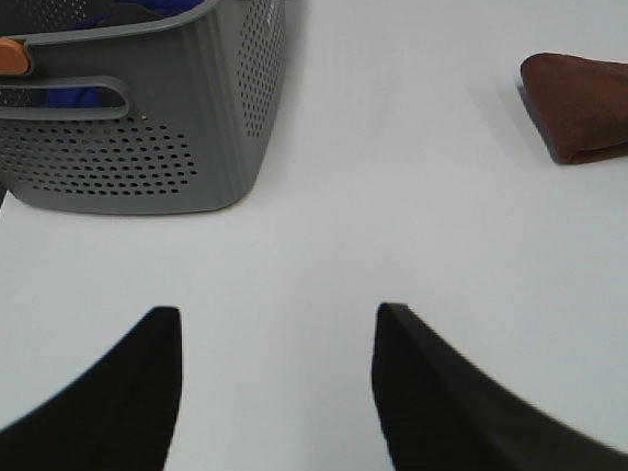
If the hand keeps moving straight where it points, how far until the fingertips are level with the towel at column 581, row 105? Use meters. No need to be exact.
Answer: About 0.34 meters, forward only.
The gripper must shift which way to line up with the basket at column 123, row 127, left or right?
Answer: Confirmed: left.
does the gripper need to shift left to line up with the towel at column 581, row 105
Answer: Nope.
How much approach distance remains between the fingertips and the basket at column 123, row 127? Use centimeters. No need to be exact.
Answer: Estimated 28 centimeters.
